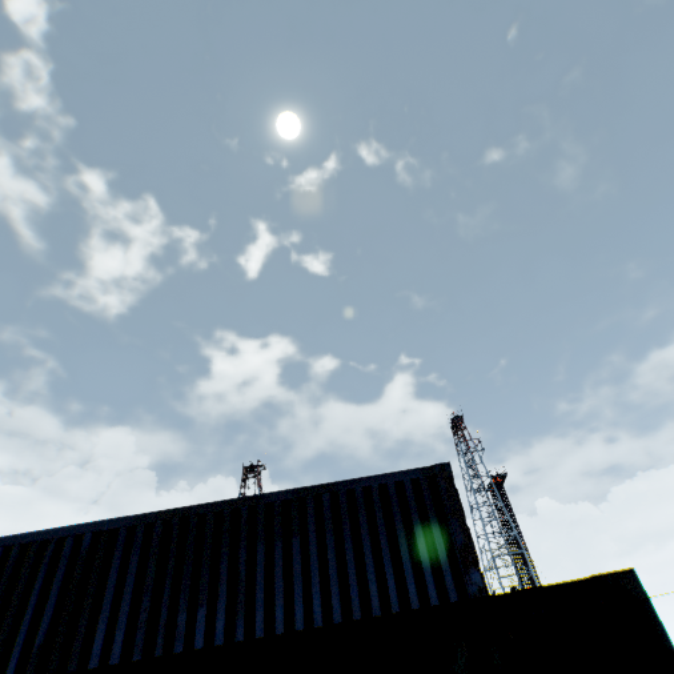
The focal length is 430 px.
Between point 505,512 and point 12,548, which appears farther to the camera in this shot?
point 505,512

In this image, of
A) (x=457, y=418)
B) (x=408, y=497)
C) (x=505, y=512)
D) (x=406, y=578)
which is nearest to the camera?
(x=406, y=578)

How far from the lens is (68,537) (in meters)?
7.55

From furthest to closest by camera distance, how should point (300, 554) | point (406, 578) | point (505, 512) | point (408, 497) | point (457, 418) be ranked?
point (457, 418)
point (505, 512)
point (408, 497)
point (300, 554)
point (406, 578)

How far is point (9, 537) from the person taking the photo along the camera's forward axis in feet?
25.2

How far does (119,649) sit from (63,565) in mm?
1841

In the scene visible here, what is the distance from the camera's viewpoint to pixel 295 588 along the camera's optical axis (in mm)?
6510

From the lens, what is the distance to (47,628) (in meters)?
6.57

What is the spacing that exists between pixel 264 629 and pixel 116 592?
2.54 meters

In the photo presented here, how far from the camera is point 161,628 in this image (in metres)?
6.37

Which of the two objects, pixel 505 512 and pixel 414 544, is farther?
pixel 505 512

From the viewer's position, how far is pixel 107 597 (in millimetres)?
6774

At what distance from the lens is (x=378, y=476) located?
7634 millimetres

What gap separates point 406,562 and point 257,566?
7.95 ft

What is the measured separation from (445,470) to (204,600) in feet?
14.7

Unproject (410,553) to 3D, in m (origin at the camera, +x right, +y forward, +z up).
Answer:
(1.22, 6.65, -3.58)

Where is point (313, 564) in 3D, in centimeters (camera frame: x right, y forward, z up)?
(-36, 672, -374)

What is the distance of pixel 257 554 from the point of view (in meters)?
6.94

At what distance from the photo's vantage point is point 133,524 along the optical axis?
756cm

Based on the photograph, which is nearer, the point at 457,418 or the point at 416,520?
the point at 416,520

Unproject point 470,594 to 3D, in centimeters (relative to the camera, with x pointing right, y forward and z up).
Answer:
(205, 609, -396)

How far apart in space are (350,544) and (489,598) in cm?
473

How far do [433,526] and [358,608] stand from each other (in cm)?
173
